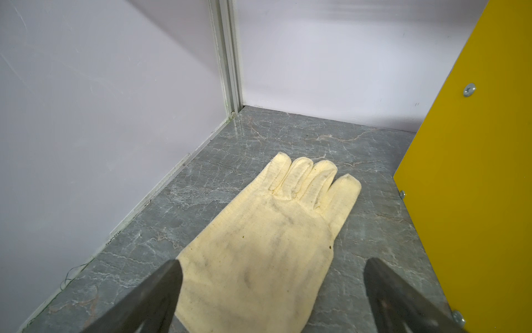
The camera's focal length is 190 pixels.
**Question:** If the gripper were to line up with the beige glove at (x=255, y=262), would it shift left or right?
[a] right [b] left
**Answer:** b

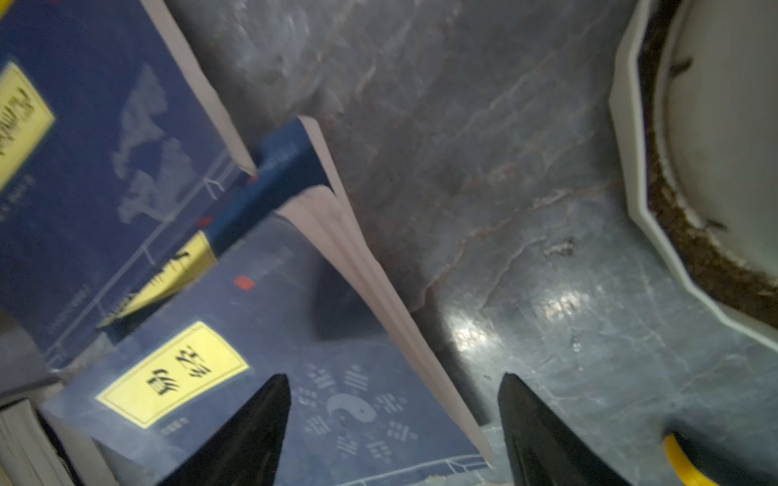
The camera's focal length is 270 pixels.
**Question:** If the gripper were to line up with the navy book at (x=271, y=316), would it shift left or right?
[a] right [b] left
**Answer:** b

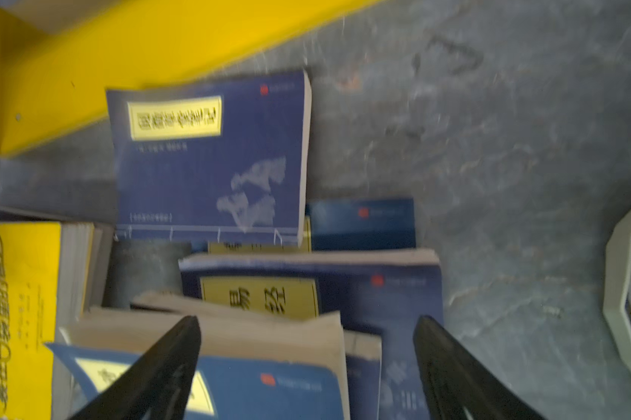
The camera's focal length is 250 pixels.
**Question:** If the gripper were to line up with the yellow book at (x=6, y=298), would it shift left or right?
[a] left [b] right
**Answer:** a

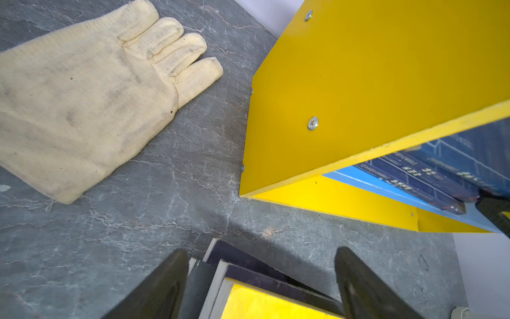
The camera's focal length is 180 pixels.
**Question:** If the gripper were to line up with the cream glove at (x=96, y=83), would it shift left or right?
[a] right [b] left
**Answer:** b

